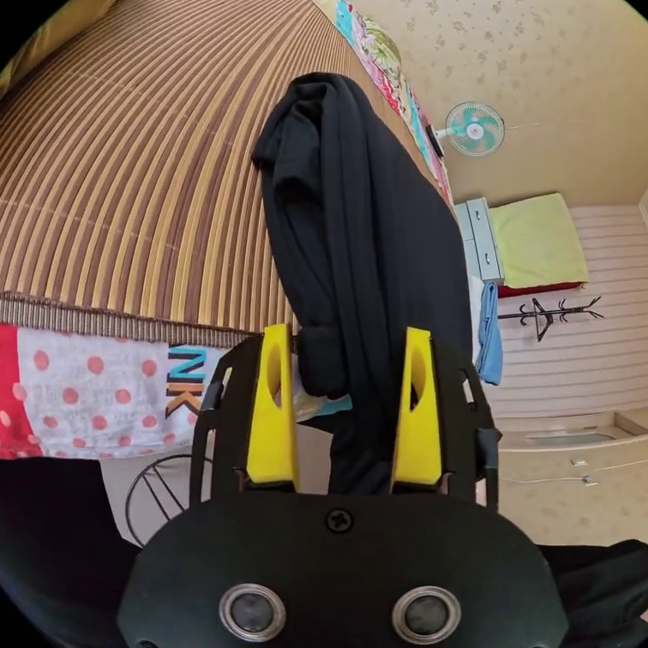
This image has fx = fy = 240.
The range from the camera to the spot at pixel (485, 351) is 75.2 centimeters.
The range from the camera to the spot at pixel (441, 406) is 7.6 centimeters.
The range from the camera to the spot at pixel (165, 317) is 13.6 centimeters.
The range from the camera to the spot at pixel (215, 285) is 16.7 centimeters.
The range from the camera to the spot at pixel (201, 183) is 16.0 centimeters.
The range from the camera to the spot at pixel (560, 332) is 181.7 centimeters.
